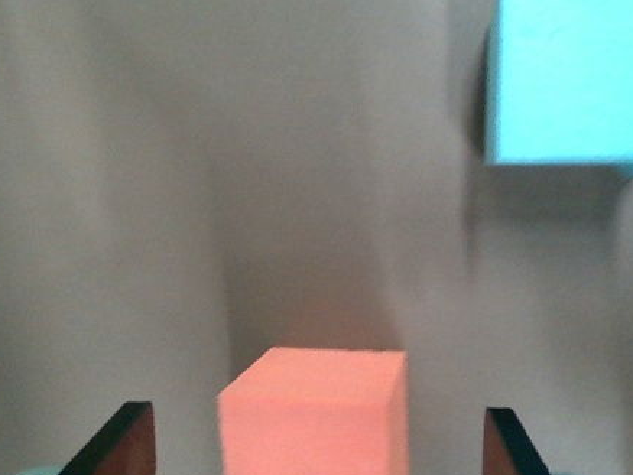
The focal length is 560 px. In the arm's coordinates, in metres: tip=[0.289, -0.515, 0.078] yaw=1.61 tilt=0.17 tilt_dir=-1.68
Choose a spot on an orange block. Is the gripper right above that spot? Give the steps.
Orange block: at (315, 448)
Spot straight below the gripper: (345, 388)
Error right in the picture: about -0.010 m
Error up in the picture: about -0.019 m
Picture right, in the arm's axes = (cos(yaw), sin(yaw)) = (cos(1.61), sin(1.61)) = (-0.039, 0.999)
Picture up, in the arm's axes = (-sin(yaw), cos(yaw)) = (-0.999, -0.039)
Move = error right * picture right + error up * picture up = -0.010 * (-0.039, 0.999) + (-0.019) * (-0.999, -0.039) = (0.019, -0.009) m
Target = tip + move = (0.289, -0.515) + (0.019, -0.009) = (0.308, -0.524) m
Distance to move = sqrt(0.019^2 + (-0.009)^2) = 0.021 m
Lined up (within 0.02 m)? 0.021 >= 0.02, so no
